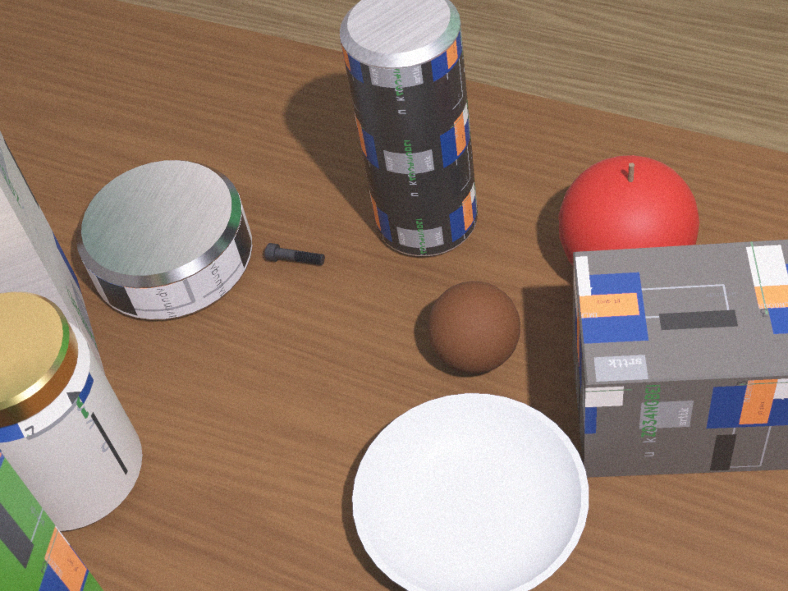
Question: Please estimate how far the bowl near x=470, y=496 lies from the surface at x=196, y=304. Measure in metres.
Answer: 0.173m

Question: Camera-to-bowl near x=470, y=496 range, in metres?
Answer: 0.517m

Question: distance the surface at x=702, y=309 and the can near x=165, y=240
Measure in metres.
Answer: 0.263m

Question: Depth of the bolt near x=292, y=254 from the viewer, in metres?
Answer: 0.609m

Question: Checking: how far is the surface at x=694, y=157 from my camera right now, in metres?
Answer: 0.628m

